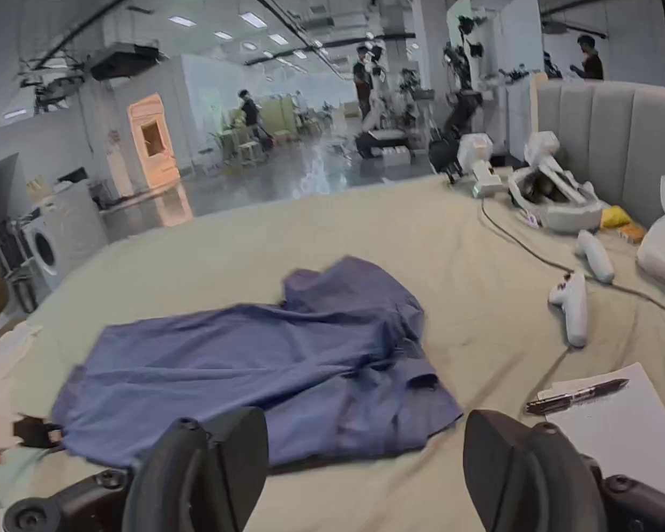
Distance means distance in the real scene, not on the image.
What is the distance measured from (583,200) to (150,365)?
0.90m

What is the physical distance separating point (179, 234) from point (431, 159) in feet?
7.48

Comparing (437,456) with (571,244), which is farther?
(571,244)

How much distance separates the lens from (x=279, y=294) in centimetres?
55.3

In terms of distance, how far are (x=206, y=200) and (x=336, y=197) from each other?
349.6cm

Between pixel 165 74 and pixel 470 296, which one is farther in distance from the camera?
pixel 165 74

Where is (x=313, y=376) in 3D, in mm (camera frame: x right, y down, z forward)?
(-23, 126, 332)

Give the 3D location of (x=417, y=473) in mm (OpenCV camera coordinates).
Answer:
(74, 194, 232)

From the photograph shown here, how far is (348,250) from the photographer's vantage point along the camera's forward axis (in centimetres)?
65.6

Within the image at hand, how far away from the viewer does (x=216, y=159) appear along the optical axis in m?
6.30

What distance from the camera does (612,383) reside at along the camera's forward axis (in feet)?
0.76

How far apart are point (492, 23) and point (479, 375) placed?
3.96m

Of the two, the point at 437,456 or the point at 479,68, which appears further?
the point at 479,68

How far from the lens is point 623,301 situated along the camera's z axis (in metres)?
0.33

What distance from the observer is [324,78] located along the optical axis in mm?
6186

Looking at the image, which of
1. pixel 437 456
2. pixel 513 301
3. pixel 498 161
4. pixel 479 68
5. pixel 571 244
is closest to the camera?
pixel 437 456

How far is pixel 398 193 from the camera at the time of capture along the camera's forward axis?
37.30 inches

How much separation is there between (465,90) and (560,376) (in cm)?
267.1

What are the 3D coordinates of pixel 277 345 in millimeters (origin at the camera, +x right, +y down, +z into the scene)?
(-82, 115, 429)

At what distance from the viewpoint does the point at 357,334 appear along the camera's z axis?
41.3cm

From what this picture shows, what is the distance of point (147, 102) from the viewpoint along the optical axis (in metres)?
5.75

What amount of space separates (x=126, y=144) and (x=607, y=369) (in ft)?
27.65

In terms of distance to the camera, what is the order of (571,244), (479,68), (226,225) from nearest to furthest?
(571,244)
(226,225)
(479,68)
